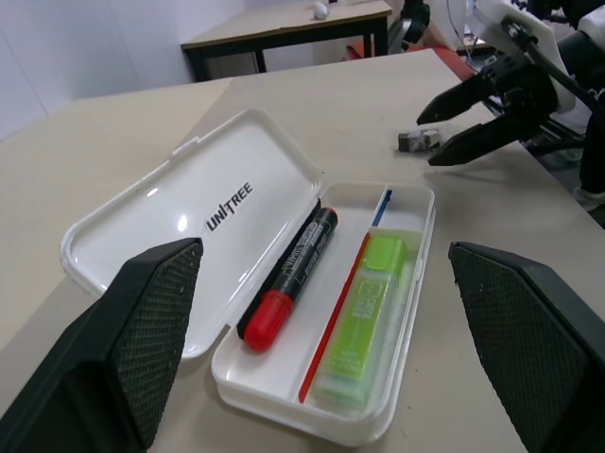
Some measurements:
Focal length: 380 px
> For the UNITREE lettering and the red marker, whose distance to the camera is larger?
the UNITREE lettering
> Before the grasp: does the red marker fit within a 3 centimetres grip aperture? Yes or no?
yes
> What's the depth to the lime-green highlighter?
17 centimetres
